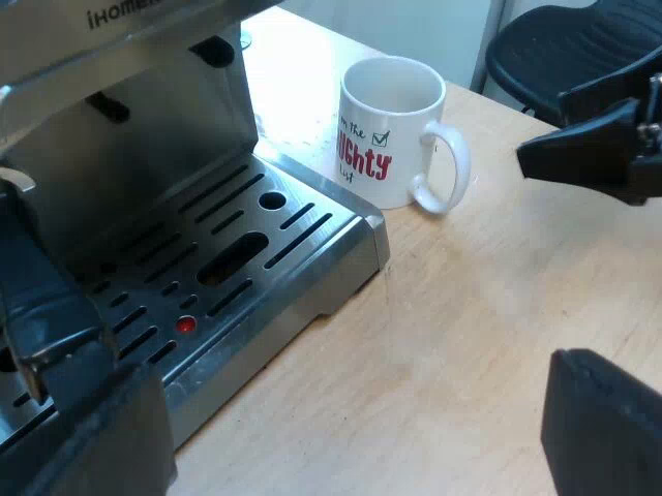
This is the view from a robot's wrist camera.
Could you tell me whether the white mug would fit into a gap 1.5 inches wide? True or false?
false
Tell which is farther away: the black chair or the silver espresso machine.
the black chair
